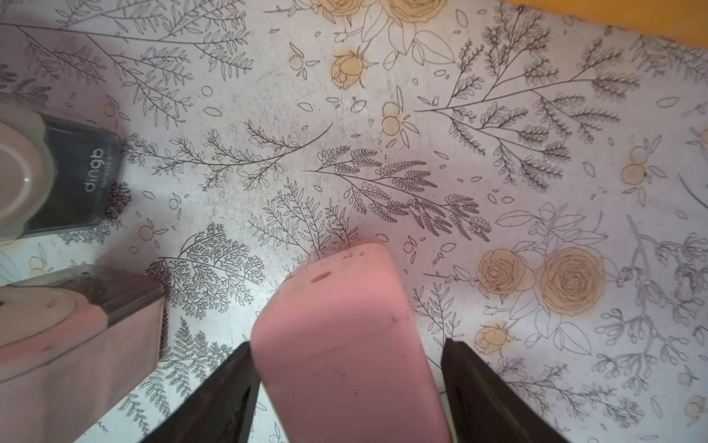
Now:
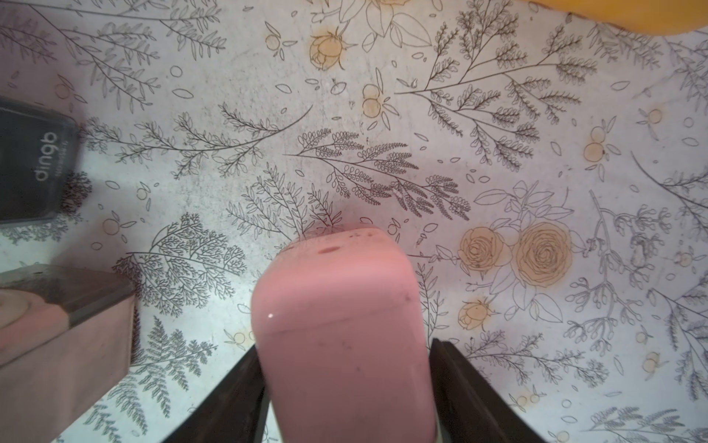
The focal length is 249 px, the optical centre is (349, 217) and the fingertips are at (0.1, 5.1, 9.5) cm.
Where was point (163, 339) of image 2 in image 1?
[187, 339]
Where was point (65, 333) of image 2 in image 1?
[104, 332]
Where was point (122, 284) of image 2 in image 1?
[154, 287]
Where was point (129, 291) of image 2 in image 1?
[159, 293]
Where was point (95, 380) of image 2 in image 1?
[128, 374]
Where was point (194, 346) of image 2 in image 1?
[215, 348]
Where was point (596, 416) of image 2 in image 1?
out of view
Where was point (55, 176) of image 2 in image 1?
[101, 187]
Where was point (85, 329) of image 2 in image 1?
[121, 328]
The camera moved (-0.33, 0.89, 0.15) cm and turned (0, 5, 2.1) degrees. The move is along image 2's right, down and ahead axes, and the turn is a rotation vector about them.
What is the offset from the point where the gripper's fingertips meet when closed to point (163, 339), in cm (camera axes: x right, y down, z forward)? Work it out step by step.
In image 1: (187, 339)
Lens distortion: small
Without the rotation = (187, 339) rotated by (0, -5, -2.1) degrees = (159, 353)
Parallax in y = 353 - 339 = 14 px
Pixels from centre = 353 - 217 = 136 px
Depth = (focal length · move down - pixels from centre · move ahead) / parallax = (249 · 0.89 - 136 · 0.15) / 14 = (221.61 - 20.4) / 14 = 201.21 / 14 = 14.4 cm
Right of the camera ≈ -10.8 cm
Down from the camera ≈ 6.6 cm
Offset = (right, down, depth) - fingertips = (-10.8, 6.6, 14.4) - (0.1, 5.1, 9.5) = (-10.9, 1.5, 4.9) cm
Between the fingers? no
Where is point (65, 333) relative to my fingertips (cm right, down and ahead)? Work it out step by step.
In image 1: (104, 332)
Lens distortion: small
Without the rotation = (104, 332) rotated by (0, -5, -2.1) degrees = (62, 353)
Parallax in y = 353 - 333 = 20 px
Pixels from centre = 353 - 217 = 136 px
Depth = (focal length · move down - pixels from centre · move ahead) / parallax = (249 · 0.89 - 136 · 0.15) / 20 = (221.61 - 20.4) / 20 = 201.21 / 20 = 10.1 cm
Right of the camera ≈ -11.6 cm
Down from the camera ≈ 4.4 cm
Offset = (right, down, depth) - fingertips = (-11.6, 4.4, 10.1) - (0.1, 5.1, 9.5) = (-11.7, -0.7, 0.6) cm
Between the fingers? no
